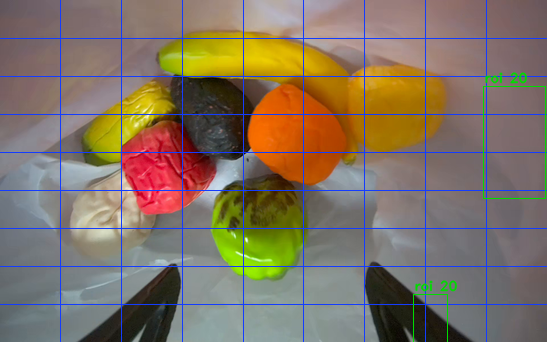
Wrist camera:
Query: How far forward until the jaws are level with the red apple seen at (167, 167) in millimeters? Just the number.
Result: 82
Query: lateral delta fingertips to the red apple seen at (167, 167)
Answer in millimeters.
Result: 84 left
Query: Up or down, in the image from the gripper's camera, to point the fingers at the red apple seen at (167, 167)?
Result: up
